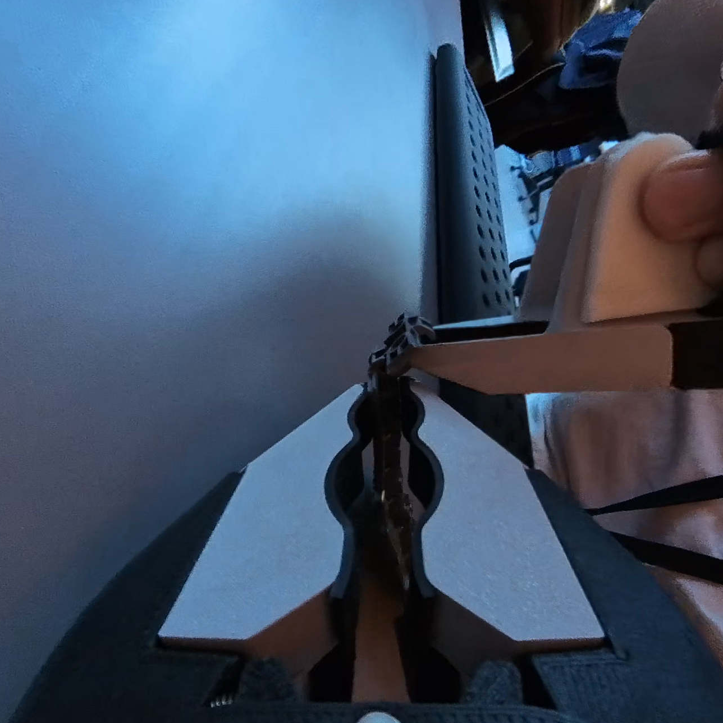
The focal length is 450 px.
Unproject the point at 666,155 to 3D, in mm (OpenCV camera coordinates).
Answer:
(70, -45, 107)

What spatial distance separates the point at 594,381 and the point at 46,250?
127 millimetres

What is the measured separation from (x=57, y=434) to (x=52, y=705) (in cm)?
5.1

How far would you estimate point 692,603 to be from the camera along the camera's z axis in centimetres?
24.2

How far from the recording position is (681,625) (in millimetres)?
57

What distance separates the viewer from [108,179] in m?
0.124

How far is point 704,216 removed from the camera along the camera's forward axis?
3.94 inches

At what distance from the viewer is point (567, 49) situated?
1.289 metres

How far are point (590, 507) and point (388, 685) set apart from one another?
0.793 ft

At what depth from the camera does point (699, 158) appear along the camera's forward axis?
10.0 cm

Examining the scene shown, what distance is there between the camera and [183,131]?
0.498 feet

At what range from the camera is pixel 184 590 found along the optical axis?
6.8 cm

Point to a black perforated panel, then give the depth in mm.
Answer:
(476, 213), 337 mm

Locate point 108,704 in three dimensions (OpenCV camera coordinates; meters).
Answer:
(-0.032, 0.044, 0.053)
